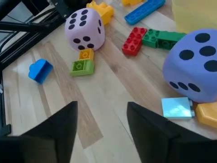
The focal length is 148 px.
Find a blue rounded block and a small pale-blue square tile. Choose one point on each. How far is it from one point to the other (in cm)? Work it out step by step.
Blue rounded block: at (39, 71), depth ≈ 39.9 cm
Small pale-blue square tile: at (177, 108), depth ≈ 23.1 cm
Offset in the image plane ≈ 28.3 cm
Depth offset = 39.9 - 23.1 = 16.8 cm
Straight-line distance = sqrt(offset in the image plane^2 + depth offset^2) = sqrt(28.3^2 + 16.8^2) = 32.9 cm
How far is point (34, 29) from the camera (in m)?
0.487
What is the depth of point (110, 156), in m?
0.255
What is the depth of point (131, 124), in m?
0.096
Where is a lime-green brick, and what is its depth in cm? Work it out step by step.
Location: (83, 67)
Edges: (71, 68), (93, 66)
Span in the image = sqrt((93 - 71)^2 + (68 - 66)^2) = 22 px
Actual span ≈ 5.4 cm
Depth = focal length * actual span / span in the image = 148 * 5.4 / 22 = 36.3 cm
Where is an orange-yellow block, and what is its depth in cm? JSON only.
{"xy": [216, 114], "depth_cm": 19.5}
